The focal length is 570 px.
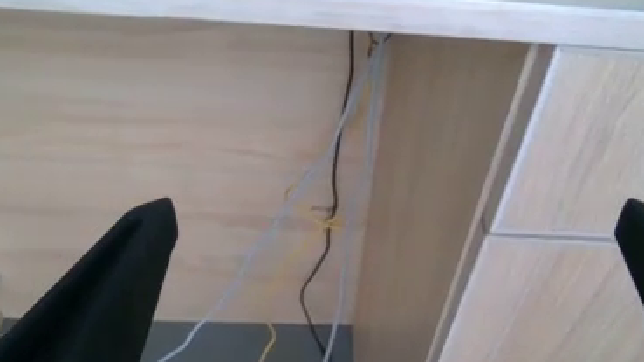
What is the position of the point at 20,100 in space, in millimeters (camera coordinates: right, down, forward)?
(-440, -114, 896)

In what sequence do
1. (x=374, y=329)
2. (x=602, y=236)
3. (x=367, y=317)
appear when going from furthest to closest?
(x=367, y=317), (x=374, y=329), (x=602, y=236)

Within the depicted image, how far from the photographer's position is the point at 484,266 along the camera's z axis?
366mm

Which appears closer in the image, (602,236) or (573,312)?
(602,236)

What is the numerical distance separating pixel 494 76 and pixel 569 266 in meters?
0.136

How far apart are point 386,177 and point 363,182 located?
0.209 m

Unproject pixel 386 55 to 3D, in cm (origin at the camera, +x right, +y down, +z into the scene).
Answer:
(8.9, -16.3, 77.8)

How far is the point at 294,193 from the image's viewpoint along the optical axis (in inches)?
39.26

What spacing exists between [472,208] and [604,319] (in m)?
0.147

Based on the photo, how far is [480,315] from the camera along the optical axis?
40.3 cm

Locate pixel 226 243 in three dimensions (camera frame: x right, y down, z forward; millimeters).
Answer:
(-174, 121, 1084)

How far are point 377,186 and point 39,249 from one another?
2.177 feet

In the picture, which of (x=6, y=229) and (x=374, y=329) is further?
(x=6, y=229)

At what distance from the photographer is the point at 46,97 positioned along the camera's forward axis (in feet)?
2.929

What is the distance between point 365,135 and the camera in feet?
2.975

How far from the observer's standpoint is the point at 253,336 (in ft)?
3.980

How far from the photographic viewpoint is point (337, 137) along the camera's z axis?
0.913m

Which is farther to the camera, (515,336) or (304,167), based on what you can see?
(304,167)

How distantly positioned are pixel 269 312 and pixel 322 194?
0.351 metres

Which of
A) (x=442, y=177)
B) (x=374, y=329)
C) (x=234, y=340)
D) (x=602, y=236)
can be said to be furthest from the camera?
(x=234, y=340)

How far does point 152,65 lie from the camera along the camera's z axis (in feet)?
2.801

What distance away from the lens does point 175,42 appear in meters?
0.832

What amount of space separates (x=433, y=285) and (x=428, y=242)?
0.155 ft
